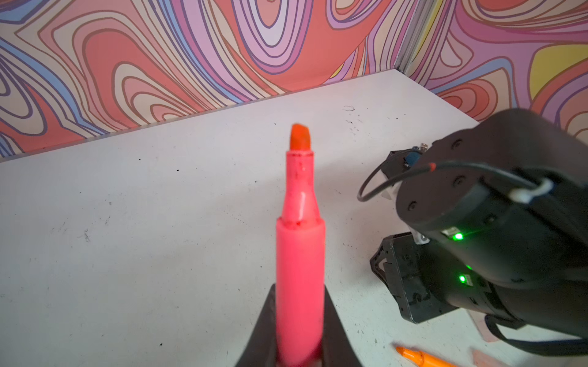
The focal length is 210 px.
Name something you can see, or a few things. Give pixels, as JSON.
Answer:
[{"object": "neon pink pen", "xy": [299, 254]}]

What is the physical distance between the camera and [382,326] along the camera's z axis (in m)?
0.243

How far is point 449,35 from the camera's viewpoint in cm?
56.5

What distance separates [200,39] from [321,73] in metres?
0.317

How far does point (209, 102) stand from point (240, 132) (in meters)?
0.134

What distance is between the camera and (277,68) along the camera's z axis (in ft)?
1.703

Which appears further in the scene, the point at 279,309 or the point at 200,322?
the point at 200,322

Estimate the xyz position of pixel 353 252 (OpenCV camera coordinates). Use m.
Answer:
(0.081, 0.097, 0.294)

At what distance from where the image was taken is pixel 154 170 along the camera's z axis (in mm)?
364

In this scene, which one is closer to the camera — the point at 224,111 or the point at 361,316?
the point at 361,316

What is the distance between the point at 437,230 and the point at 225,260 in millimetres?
254

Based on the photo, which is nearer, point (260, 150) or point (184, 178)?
point (184, 178)

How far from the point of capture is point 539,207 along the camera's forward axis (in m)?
0.084

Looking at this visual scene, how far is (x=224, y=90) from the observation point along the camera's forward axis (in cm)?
49.2

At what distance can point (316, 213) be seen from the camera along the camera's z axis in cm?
6.1

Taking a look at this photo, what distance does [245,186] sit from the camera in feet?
1.156

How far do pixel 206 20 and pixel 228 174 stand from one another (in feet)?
0.933

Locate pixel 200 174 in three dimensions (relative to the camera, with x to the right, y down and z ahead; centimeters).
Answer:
(-16.9, -1.0, 36.4)
